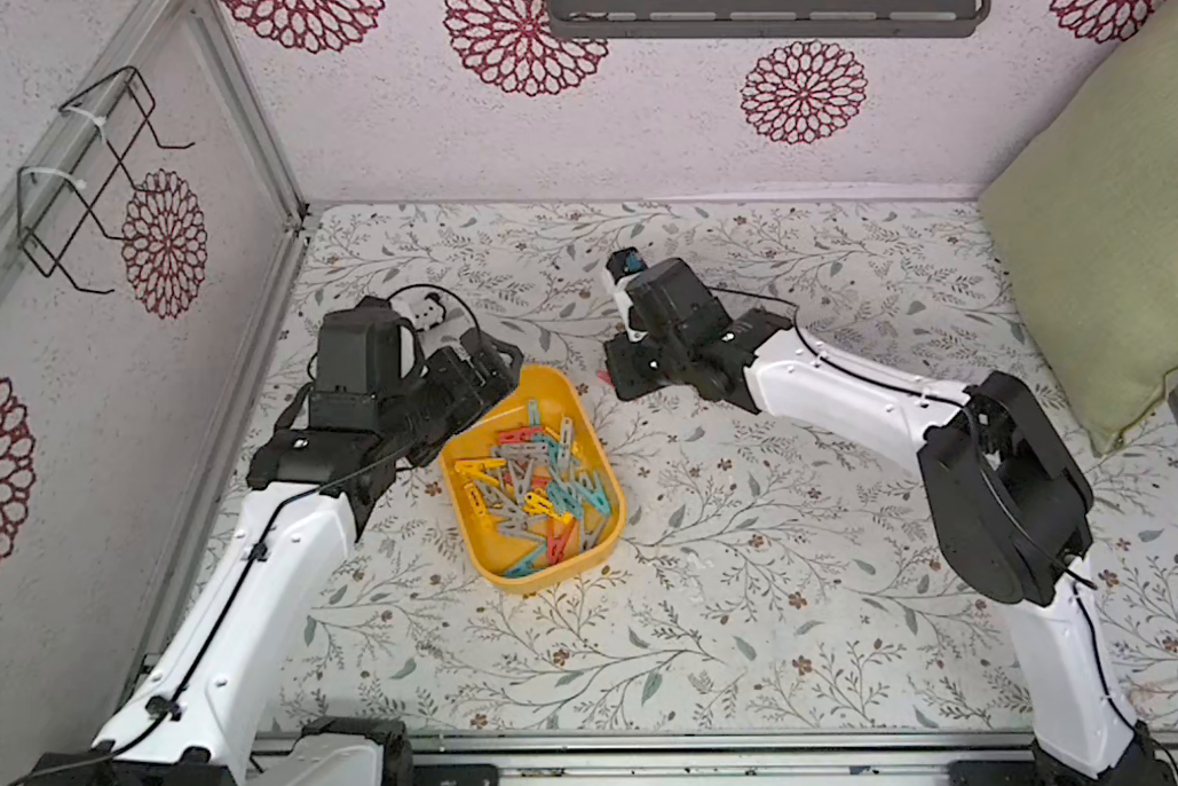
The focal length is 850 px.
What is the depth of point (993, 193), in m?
1.213
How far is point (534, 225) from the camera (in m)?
1.224
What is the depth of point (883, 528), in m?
0.934
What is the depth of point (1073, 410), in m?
1.020
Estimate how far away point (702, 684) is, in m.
0.824
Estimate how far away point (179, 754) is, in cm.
40.9
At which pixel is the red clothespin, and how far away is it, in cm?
(560, 536), 91.3 cm
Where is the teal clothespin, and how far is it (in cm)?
(566, 487), 94.0 cm
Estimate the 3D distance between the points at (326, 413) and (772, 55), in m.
0.735
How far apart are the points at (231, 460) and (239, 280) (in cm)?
26.3
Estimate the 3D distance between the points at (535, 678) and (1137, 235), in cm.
77.9
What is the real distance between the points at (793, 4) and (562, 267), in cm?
46.2
